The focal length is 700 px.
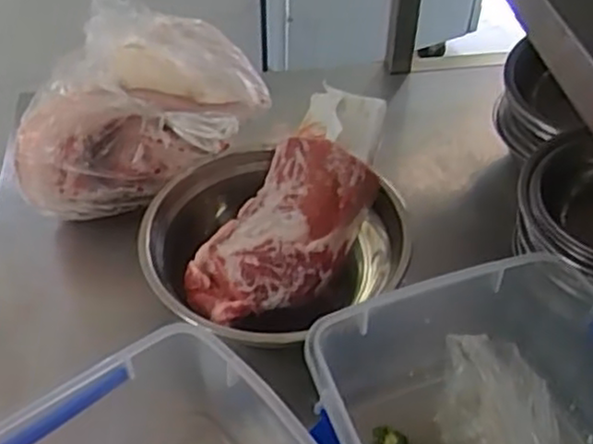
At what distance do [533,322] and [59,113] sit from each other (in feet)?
1.543

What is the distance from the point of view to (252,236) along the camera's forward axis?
25.37 inches

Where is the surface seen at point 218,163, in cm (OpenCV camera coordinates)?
(-8.2, -6.1, 73.8)

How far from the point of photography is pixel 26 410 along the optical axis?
1.591 feet

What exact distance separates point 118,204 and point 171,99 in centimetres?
12.1

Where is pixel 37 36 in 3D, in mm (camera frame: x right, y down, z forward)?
(-597, -428, 1615)

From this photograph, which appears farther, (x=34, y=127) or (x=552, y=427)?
(x=34, y=127)

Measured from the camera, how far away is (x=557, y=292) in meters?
0.587

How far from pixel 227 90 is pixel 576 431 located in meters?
0.465

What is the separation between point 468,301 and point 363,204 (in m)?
0.141

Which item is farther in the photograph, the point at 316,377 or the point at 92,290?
the point at 92,290

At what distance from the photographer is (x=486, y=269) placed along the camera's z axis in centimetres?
57.4

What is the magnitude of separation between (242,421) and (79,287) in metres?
0.280

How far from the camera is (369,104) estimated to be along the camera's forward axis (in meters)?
0.805

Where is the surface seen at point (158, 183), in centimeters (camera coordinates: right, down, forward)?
(-14.1, -3.9, 71.5)

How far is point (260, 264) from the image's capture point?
0.627 m

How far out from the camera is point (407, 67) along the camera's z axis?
95.7cm

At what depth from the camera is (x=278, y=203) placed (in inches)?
25.79

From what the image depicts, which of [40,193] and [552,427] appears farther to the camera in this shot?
[40,193]

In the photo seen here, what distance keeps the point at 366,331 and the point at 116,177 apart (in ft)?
0.982

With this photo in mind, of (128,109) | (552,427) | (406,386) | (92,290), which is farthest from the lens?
(92,290)

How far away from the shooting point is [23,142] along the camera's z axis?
2.201 ft

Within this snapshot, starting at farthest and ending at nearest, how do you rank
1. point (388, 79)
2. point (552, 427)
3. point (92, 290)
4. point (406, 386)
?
point (388, 79) > point (92, 290) > point (406, 386) > point (552, 427)
